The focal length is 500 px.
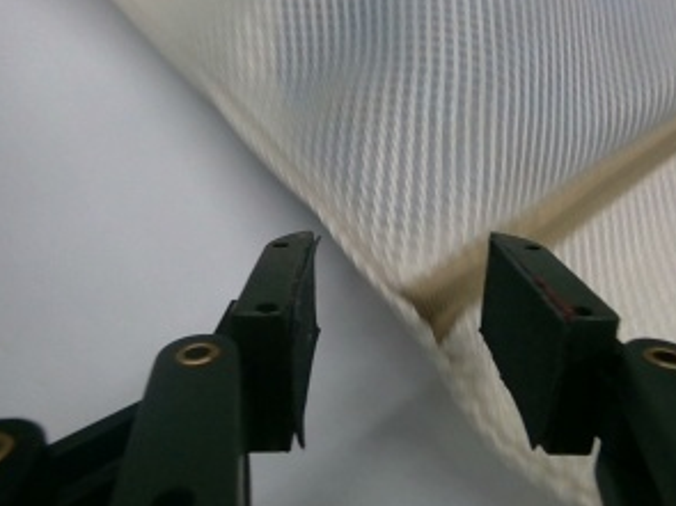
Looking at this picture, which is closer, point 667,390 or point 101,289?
point 667,390

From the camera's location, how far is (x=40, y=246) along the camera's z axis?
6.64 inches

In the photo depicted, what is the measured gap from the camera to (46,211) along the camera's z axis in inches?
6.98

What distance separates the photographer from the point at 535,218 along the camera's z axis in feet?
0.539

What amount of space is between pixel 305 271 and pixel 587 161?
5.52 inches

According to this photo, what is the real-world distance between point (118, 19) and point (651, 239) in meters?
0.263

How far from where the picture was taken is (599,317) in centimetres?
7.0

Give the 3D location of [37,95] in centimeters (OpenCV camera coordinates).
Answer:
(-12.8, -6.7, 21.4)

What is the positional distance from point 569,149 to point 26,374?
0.192 metres

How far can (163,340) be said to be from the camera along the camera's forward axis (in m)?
0.150

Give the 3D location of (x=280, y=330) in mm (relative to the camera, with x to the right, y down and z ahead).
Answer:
(-8, 11, 74)

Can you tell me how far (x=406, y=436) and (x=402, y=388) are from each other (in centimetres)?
1.4

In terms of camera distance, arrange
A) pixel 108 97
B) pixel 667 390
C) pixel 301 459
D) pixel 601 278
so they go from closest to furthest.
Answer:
pixel 667 390 → pixel 301 459 → pixel 601 278 → pixel 108 97

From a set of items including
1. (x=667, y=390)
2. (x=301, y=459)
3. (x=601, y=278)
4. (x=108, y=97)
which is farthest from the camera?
(x=108, y=97)

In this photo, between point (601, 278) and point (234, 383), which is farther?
point (601, 278)

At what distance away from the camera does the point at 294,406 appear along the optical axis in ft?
0.252

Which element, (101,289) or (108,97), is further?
(108,97)

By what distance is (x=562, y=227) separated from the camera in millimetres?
170

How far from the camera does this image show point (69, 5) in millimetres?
257

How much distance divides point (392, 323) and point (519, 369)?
0.248 feet

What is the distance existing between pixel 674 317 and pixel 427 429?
0.095m

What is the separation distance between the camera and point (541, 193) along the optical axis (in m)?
0.168

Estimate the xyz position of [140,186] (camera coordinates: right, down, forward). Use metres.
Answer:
(-0.073, -0.025, 0.186)
